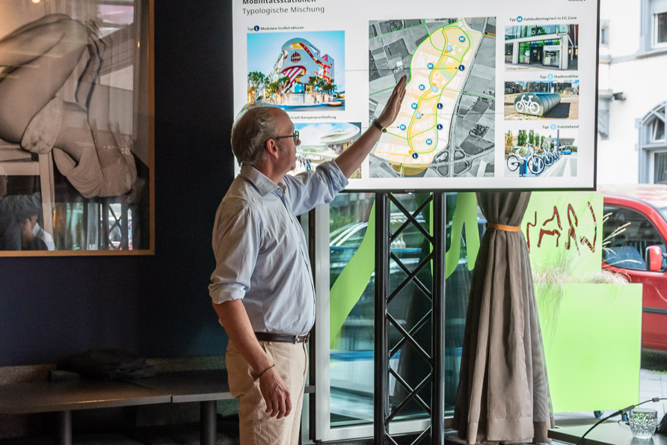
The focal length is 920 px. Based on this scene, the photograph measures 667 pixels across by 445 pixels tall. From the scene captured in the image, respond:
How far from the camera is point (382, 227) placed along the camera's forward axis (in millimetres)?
3602

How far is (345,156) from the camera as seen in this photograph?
3376mm

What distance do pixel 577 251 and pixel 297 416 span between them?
1992 millimetres

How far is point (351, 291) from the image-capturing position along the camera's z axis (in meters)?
4.36

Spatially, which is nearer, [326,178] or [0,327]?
[326,178]

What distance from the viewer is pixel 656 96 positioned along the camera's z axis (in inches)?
481

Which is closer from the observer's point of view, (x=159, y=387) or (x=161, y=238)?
(x=159, y=387)

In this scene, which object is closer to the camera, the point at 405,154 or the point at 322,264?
the point at 405,154

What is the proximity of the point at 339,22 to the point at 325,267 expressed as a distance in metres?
1.17

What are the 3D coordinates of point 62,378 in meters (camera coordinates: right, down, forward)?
(-1.24, 0.71, 4.11)

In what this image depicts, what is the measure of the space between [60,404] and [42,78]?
1643 mm

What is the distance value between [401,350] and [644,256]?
2.47 metres

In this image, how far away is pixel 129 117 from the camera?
447cm

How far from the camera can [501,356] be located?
3.93 meters

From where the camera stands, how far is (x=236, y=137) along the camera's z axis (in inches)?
121

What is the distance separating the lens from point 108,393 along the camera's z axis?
3.67 m

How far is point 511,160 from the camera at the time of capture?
3.50 metres

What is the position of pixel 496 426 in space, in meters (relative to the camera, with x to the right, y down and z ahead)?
(0.69, 0.87, 3.94)

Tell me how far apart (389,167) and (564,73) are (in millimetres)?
713

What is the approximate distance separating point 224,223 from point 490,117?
1153mm

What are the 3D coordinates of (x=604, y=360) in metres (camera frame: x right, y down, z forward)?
(1.26, 0.64, 4.36)
